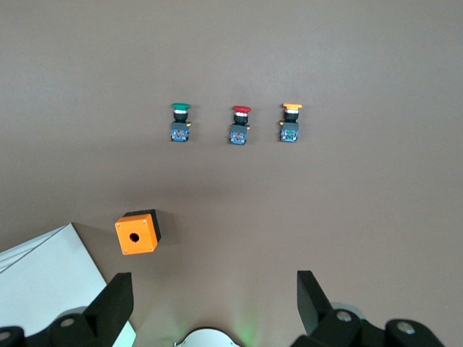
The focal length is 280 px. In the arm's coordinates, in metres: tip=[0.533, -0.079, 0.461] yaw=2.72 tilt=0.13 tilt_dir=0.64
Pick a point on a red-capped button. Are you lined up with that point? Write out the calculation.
Red-capped button: pixel (239, 108)
Spot straight below the gripper: (239, 152)
Error right in the image: about 0.000 m
Error up in the image: about 0.094 m
Image right, in the arm's axes = (cos(yaw), sin(yaw)) = (cos(2.72), sin(2.72)) = (-0.912, 0.409)
Image up, in the arm's axes = (-sin(yaw), cos(yaw)) = (-0.409, -0.912)
Move = error right * image right + error up * image up = 0.000 * (-0.912, 0.409) + 0.094 * (-0.409, -0.912) = (-0.038, -0.086) m
New position = tip + move = (0.533, -0.079) + (-0.038, -0.086) = (0.495, -0.165) m
Distance to move = sqrt((-0.038)^2 + (-0.086)^2) = 0.094 m
Lined up (within 0.02 m)? 0.094 >= 0.02, so no
